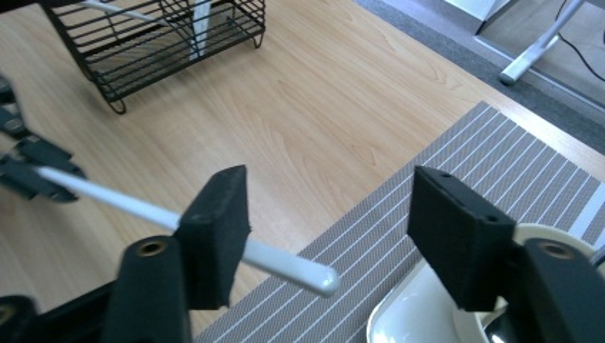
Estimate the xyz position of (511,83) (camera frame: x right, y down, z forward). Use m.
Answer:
(0.925, -0.384, 1.358)

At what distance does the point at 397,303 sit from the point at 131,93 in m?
0.327

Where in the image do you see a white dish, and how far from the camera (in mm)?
(407, 315), 245 mm

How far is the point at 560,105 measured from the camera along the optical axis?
1.316 m

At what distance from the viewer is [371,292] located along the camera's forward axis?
255 millimetres

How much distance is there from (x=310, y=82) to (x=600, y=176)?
339 mm

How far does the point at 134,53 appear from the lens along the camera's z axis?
383 mm

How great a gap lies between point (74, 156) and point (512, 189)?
1.458ft

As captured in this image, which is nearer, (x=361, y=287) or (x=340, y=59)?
(x=361, y=287)

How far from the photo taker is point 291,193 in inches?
11.76

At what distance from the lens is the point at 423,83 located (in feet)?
1.301

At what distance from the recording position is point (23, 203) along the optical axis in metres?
0.274

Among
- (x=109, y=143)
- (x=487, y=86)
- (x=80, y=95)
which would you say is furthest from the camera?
(x=487, y=86)

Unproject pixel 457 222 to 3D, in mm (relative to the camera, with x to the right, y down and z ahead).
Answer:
(38, 13, 75)

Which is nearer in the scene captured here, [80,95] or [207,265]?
[207,265]

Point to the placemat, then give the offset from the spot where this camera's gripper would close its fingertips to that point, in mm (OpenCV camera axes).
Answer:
(500, 156), offset (211, -22, 230)

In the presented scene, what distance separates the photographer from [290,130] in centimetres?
33.9

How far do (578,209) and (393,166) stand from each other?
192 millimetres

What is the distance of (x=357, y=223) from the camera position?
287 millimetres
